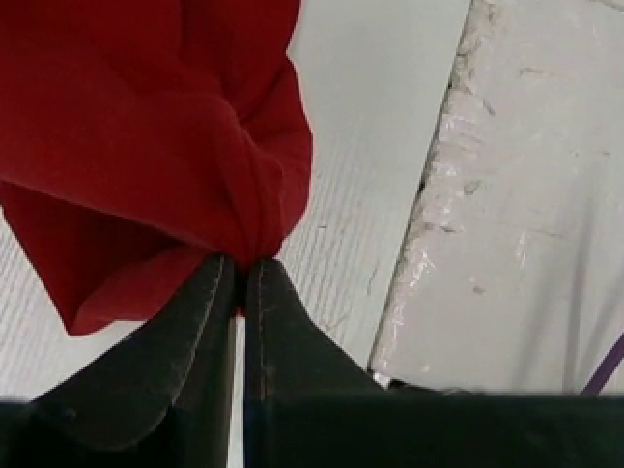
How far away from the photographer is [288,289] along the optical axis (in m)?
0.12

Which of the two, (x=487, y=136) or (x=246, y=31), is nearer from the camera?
(x=246, y=31)

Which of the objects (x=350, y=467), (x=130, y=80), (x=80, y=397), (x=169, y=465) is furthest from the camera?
(x=130, y=80)

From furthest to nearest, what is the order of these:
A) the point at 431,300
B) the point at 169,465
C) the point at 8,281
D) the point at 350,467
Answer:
the point at 431,300, the point at 8,281, the point at 169,465, the point at 350,467

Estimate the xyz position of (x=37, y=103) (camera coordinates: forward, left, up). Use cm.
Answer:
(23.8, 8.9, 4.2)

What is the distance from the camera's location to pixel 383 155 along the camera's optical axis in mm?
376

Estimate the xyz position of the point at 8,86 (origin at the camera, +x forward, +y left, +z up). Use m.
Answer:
(0.242, 0.100, 0.049)

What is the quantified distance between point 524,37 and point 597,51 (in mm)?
43

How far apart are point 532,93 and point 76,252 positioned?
0.24 metres

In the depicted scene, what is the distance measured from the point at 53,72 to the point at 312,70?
150 mm

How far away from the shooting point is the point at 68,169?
225mm

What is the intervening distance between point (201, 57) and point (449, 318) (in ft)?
0.60

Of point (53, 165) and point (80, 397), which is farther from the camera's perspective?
point (53, 165)

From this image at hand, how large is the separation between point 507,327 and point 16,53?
270 mm

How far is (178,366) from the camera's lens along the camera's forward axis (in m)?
0.09

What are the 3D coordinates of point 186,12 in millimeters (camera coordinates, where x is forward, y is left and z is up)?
(293, 50, 88)

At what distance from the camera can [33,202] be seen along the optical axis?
29.1 cm

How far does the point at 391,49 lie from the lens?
375 millimetres

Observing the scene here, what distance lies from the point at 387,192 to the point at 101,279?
0.15 metres

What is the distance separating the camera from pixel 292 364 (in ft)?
0.30

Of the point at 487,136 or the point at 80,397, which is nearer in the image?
the point at 80,397

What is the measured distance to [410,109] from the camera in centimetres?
37.9

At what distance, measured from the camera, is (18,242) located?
335 millimetres
